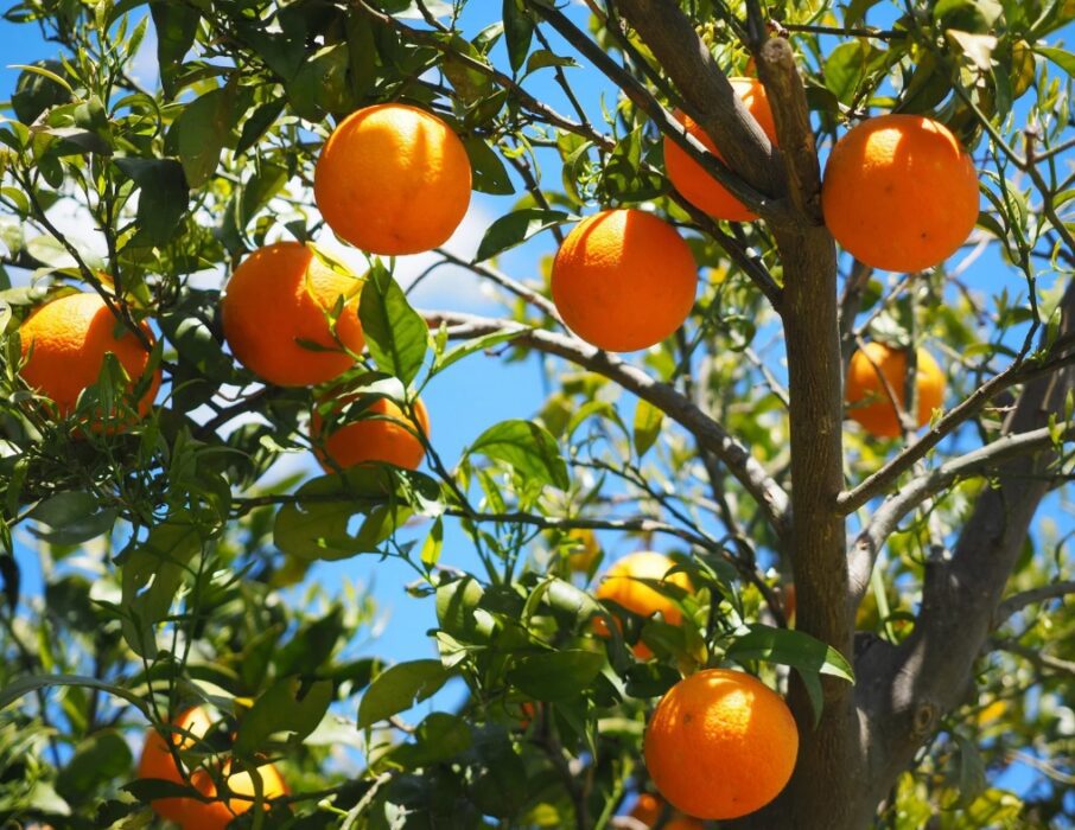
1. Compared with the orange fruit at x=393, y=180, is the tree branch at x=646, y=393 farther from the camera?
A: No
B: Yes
B
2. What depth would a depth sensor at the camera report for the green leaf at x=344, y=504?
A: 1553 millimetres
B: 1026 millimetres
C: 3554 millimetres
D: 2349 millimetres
B
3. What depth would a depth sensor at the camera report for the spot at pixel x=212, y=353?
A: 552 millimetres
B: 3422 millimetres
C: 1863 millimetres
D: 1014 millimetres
D
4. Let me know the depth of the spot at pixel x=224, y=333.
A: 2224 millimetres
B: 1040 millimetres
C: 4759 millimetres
B
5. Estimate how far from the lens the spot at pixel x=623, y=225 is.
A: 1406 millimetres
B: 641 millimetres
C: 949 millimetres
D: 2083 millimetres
C
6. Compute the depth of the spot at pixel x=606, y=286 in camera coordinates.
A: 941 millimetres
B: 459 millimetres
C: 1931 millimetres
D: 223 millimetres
A
